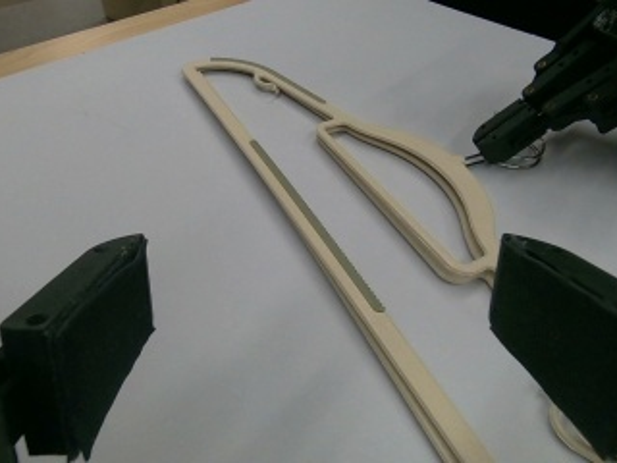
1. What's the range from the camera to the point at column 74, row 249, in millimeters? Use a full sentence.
The range from the camera to the point at column 74, row 249 is 217 mm.
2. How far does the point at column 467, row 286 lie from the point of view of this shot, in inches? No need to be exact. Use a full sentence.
From where the picture was taken, the point at column 467, row 286 is about 9 in away.
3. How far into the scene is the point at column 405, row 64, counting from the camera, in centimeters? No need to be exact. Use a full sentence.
Measured from the camera, the point at column 405, row 64 is 41 cm away.
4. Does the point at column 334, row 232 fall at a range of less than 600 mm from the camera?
yes
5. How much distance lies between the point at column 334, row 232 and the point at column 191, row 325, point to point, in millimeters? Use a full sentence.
The point at column 334, row 232 and the point at column 191, row 325 are 98 mm apart.
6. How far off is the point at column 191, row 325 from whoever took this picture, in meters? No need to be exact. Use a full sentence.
The range from the camera to the point at column 191, row 325 is 0.19 m.
